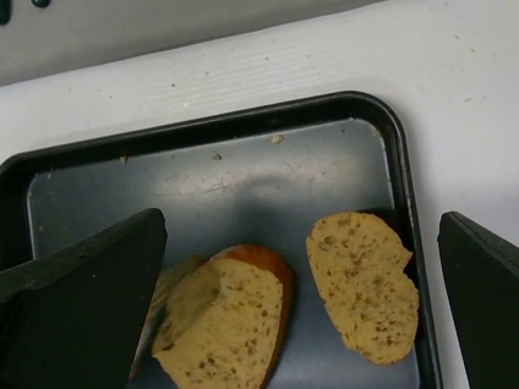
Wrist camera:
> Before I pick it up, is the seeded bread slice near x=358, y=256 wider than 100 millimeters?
no
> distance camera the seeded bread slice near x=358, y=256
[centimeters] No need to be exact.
30 centimeters, roughly.
